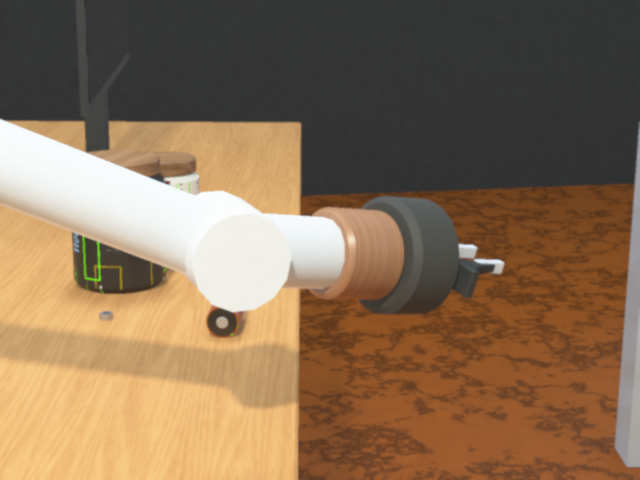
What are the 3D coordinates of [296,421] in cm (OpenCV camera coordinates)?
(-1.5, 11.7, 74.3)

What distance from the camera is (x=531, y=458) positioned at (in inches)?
91.44

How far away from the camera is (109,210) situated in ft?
2.07

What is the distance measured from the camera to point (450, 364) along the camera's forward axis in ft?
9.32

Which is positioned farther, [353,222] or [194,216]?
[353,222]

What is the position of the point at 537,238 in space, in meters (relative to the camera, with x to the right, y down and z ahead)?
(0.767, -0.005, 4.077)

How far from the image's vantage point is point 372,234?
27.61 inches

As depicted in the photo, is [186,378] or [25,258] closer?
[186,378]

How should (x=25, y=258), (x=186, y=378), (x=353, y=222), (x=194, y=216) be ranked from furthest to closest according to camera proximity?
(x=25, y=258) → (x=186, y=378) → (x=353, y=222) → (x=194, y=216)

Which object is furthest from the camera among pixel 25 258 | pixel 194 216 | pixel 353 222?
pixel 25 258

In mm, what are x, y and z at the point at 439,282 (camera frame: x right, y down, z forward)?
(75, 27, 724)

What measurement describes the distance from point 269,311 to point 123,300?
12.9 centimetres

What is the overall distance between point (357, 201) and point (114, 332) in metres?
3.76

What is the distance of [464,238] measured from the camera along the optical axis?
4.07 metres

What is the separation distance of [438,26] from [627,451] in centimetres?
273.0

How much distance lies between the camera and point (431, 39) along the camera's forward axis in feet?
15.39

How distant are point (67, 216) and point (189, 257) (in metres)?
0.07

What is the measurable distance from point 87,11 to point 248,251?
605 millimetres

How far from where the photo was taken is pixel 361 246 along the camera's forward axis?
693 millimetres

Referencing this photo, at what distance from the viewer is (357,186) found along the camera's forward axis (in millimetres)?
4776

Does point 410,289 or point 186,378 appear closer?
point 410,289

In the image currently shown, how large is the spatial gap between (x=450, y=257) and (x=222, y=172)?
33.72 inches

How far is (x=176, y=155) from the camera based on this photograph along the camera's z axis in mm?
1102
